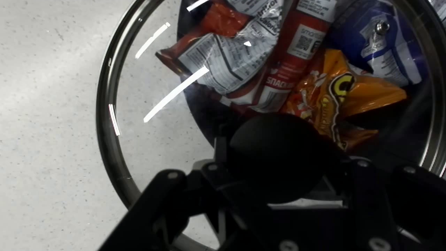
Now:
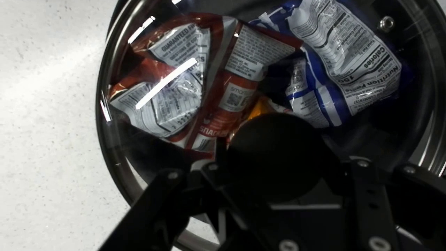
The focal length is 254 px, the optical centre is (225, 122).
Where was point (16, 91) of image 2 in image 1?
[55, 77]
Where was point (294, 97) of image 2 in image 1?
[374, 56]
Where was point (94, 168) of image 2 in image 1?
[144, 155]
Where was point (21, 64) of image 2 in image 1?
[60, 46]
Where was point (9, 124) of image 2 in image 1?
[46, 114]
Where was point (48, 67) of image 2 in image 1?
[93, 47]
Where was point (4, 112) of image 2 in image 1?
[40, 101]
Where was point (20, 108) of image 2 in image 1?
[59, 95]
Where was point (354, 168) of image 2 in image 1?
on the gripper
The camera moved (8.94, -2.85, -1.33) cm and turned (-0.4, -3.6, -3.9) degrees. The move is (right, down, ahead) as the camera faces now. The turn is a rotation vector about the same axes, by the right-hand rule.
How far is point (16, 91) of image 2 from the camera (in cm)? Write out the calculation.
Same point in image 1: (55, 77)
Lens distortion: small
Without the rotation = (55, 77) rotated by (0.4, 3.6, 3.9) degrees = (80, 66)
Shift in x = 80 − 16 = 64 px
Pixels from centre = 80 − 225 = -145 px
Depth = (focal length × move right − pixels from centre × move ahead) / shift = (254 × 8.94 − (-145) × (-1.33)) / 64 = (2270.76 − 192.85) / 64 = 2077.91 / 64 = 32.5 cm
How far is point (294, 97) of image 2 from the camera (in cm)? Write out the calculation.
Same point in image 1: (374, 56)
Lens distortion: small
Without the rotation = (374, 56) rotated by (0.4, 3.6, 3.9) degrees = (401, 63)
Shift in x = 401 − 294 = 107 px
Pixels from centre = 401 − 225 = 176 px
Depth = (focal length × move right − pixels from centre × move ahead) / shift = (254 × 8.94 − 176 × (-1.33)) / 107 = (2270.76 − (-234.08)) / 107 = 2504.84 / 107 = 23.4 cm
